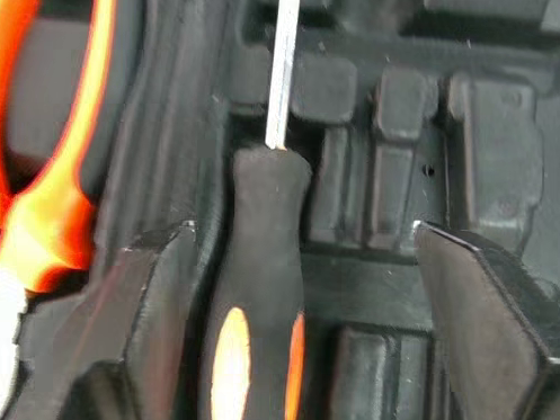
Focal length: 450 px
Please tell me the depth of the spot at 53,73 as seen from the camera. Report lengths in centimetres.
12.3
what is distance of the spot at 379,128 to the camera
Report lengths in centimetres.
11.5
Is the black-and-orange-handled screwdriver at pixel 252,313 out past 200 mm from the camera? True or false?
false
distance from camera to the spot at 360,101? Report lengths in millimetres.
122
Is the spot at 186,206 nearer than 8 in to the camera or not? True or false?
true
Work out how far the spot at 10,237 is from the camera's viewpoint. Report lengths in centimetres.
10.5
